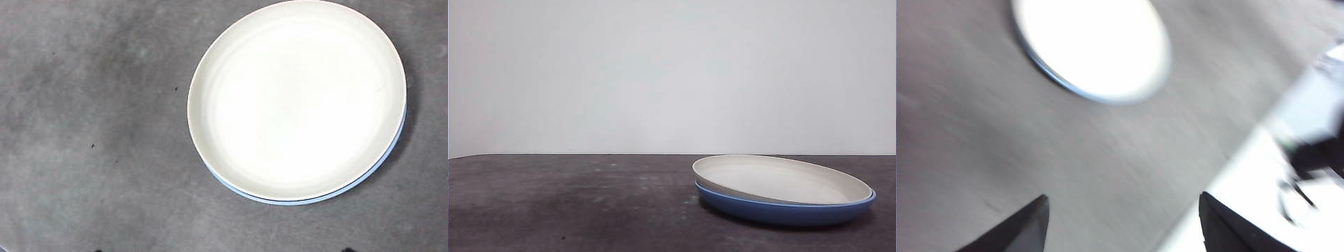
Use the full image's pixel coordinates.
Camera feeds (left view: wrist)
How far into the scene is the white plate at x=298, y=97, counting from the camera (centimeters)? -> approximately 38 centimeters
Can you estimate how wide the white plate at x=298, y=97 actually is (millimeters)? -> approximately 210 millimeters
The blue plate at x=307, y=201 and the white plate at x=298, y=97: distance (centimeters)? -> approximately 12 centimeters
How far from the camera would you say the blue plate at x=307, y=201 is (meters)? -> approximately 0.32 meters
